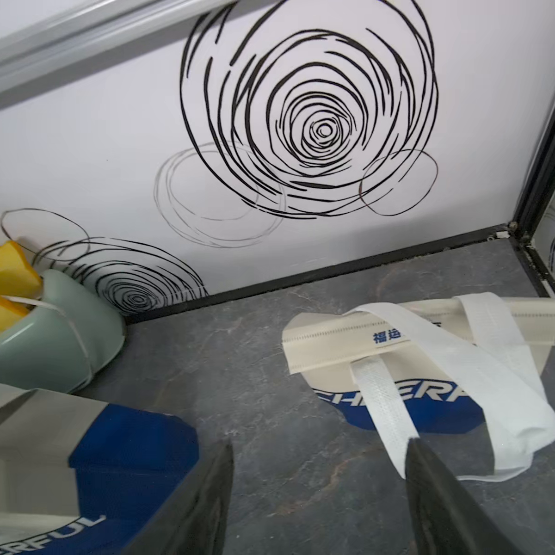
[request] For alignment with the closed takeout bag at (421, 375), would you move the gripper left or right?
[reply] right
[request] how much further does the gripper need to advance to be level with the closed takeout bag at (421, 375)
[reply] approximately 5.8 inches
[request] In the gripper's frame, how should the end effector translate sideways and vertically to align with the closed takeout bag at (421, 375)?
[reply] right: 3.5 inches; down: 4.3 inches
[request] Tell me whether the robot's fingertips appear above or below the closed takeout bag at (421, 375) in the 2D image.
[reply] below
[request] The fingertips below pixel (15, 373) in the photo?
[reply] yes
